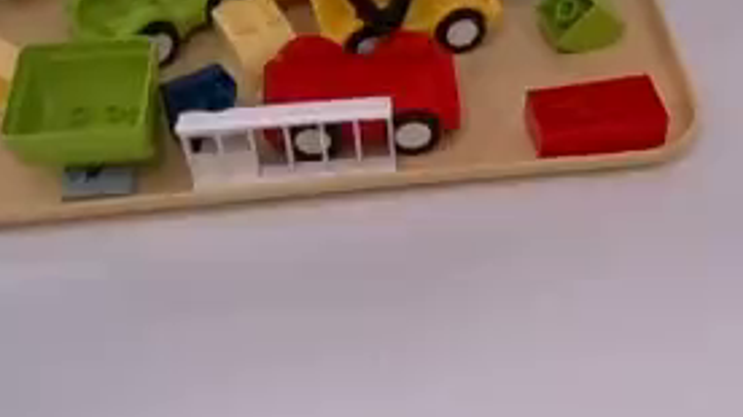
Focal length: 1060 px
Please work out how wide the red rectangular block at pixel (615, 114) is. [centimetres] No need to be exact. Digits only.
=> 4
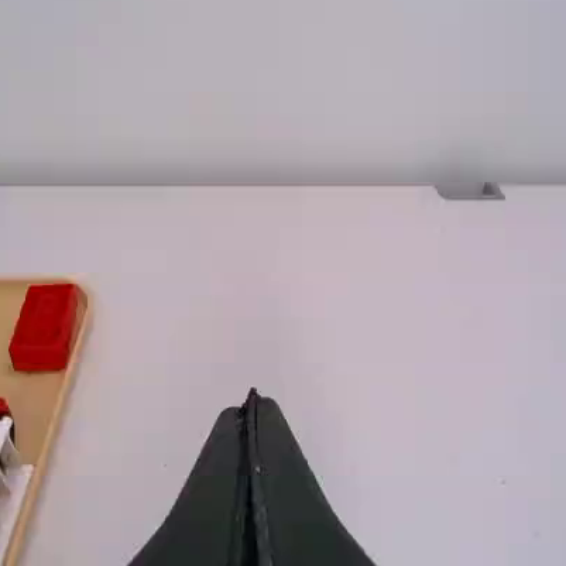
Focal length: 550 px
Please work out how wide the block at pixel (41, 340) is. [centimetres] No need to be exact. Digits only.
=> 4
